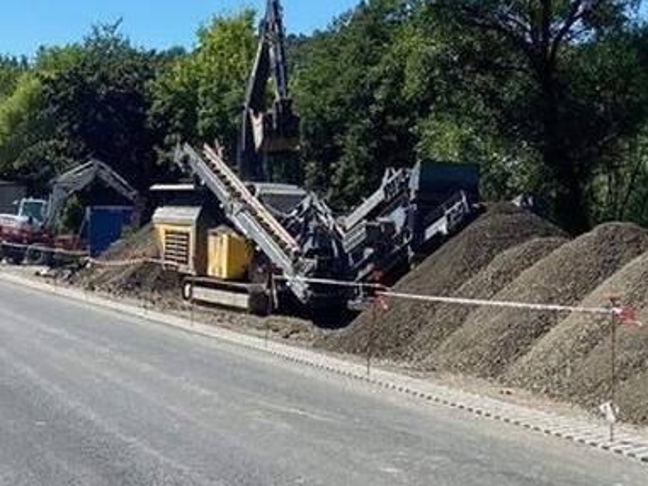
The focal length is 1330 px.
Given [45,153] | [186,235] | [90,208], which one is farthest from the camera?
[45,153]

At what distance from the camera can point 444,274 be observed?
77.3 feet

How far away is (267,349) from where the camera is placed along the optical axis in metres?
22.2

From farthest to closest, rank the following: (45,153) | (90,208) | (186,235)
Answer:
1. (45,153)
2. (90,208)
3. (186,235)

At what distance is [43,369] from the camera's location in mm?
17440

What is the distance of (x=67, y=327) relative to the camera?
2455cm

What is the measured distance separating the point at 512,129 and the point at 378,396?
57.4 feet

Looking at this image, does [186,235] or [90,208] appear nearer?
[186,235]

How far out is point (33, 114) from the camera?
69.6m

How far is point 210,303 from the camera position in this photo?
29.7 m

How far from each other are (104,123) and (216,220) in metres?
34.7

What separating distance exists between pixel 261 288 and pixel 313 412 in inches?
522

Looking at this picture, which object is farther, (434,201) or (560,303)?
(434,201)

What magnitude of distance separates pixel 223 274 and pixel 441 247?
6.44 metres

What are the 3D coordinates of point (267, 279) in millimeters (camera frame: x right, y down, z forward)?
(-1185, 764, 27452)

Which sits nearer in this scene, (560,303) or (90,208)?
(560,303)

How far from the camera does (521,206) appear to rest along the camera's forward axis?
87.3 feet

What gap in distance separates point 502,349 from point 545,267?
2040 millimetres

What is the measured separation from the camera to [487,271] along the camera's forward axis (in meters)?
22.5

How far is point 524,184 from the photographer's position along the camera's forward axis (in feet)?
106

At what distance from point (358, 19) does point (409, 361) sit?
28362mm

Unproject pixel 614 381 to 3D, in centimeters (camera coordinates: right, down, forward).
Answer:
(335, 162, 1572)

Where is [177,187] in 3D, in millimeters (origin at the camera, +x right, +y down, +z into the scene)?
(-3798, -1418, 34139)
